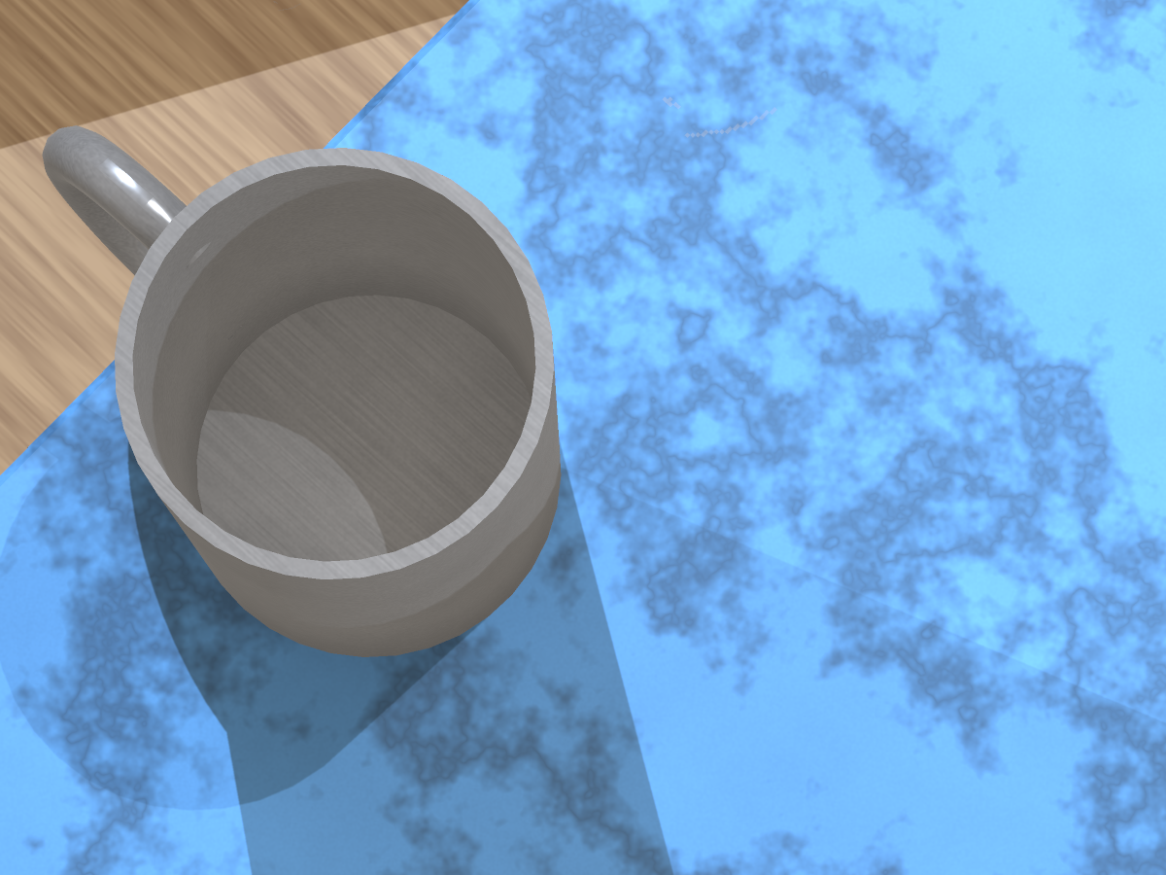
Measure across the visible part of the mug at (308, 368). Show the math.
True size ≈ 7.2 cm
Endpoints: (123, 425), (543, 297)
Apparent size = √((543 - 123)² + (425 - 297)²) = 439 px
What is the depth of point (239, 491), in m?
0.758
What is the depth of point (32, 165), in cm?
173.9
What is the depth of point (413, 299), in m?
0.764
